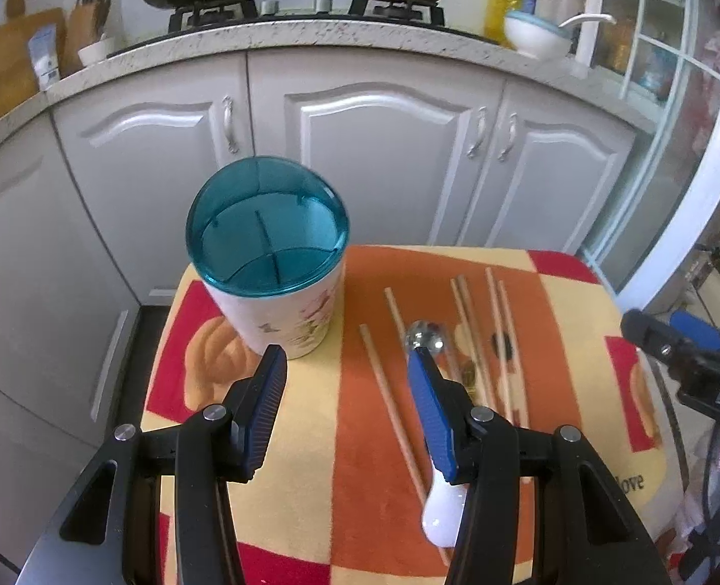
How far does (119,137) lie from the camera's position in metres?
0.404

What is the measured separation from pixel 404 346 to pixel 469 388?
2.92 inches

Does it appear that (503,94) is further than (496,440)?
Yes

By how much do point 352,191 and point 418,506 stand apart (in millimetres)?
536

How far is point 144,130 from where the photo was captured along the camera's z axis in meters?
0.411

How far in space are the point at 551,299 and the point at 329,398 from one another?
301mm

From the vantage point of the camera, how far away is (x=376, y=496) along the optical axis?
0.207 meters

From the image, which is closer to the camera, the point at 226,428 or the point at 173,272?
the point at 226,428

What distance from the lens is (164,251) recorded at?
647 millimetres

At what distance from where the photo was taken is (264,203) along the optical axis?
10.01 inches

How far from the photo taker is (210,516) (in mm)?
45

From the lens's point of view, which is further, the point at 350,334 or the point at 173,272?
the point at 173,272

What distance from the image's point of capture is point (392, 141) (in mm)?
510

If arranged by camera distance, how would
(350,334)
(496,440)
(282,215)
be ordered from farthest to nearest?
(350,334), (282,215), (496,440)

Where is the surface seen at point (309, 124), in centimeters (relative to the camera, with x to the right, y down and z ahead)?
(-8.3, -28.3, 47.0)

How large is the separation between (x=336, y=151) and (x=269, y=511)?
20.94 inches

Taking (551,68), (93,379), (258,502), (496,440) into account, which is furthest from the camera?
(93,379)

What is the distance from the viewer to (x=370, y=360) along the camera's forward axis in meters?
0.285

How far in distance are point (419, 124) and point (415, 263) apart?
28.7 centimetres

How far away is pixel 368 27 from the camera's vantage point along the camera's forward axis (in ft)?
1.075

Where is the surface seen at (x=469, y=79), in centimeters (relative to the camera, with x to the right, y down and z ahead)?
(19.1, -35.7, 41.8)

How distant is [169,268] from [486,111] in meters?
0.802

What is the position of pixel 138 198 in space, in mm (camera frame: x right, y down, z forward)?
(-470, -196, 521)
